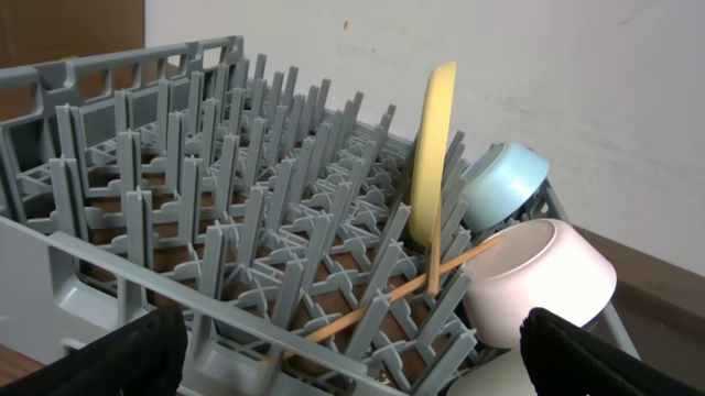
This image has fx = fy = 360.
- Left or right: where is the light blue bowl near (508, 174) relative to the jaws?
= right
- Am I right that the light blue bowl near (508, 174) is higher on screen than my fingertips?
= Yes
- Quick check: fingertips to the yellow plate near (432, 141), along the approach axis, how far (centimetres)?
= 19.4
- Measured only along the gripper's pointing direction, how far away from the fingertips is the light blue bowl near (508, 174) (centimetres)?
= 28.0
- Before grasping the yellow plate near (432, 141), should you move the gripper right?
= Yes
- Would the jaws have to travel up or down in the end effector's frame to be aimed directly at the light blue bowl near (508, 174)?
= down
